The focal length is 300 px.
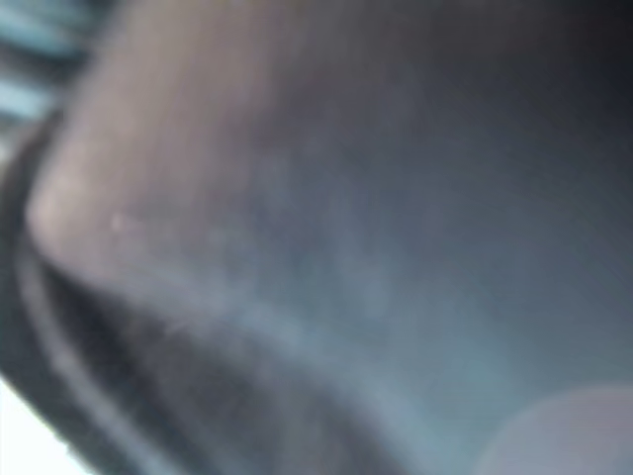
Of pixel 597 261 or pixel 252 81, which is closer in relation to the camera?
pixel 597 261

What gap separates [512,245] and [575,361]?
3.6 centimetres

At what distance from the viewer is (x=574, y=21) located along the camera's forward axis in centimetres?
8.9

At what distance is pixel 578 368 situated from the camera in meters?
0.081

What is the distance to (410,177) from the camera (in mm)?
84

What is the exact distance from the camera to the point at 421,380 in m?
0.087

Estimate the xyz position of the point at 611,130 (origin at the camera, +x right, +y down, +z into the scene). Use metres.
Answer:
(0.097, -0.038, 0.094)

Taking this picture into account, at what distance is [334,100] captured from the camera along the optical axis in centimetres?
8.7

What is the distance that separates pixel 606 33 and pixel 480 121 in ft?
0.173

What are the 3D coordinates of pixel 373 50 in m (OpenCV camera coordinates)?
(0.018, -0.056, 0.084)

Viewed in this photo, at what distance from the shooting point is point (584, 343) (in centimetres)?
8.0

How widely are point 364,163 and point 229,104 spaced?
0.051m

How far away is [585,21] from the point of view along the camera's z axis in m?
0.088

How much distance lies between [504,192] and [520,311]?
1.28 inches

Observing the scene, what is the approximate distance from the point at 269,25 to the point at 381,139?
5.1 centimetres

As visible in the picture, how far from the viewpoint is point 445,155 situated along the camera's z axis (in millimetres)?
82

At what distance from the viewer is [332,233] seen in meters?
0.090

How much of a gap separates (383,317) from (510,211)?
0.045m

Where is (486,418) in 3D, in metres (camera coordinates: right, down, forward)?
(0.051, 0.049, 0.086)
